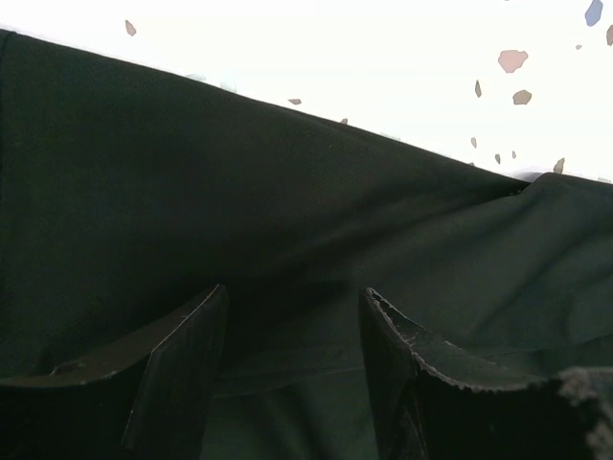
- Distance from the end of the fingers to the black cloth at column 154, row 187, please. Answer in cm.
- 6.6 cm
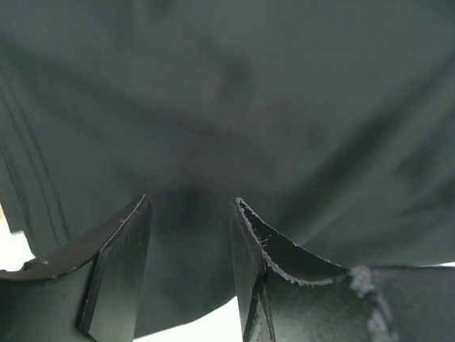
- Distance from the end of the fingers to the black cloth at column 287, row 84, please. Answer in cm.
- 9.1 cm
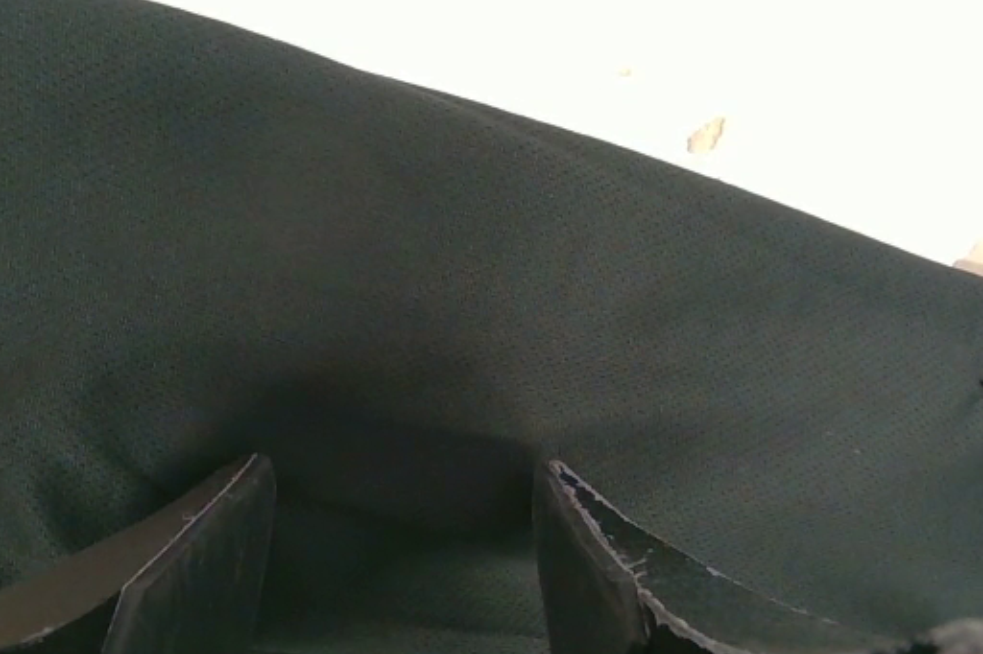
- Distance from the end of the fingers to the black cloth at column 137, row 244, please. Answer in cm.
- 6.5 cm
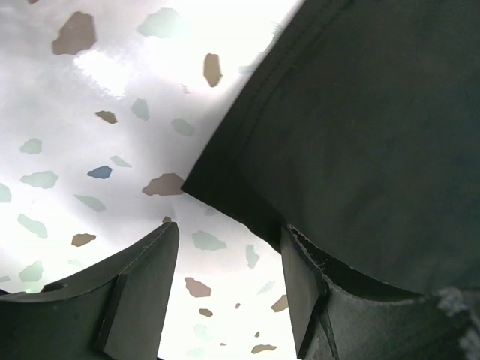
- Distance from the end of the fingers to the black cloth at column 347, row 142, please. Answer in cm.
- 7.7 cm
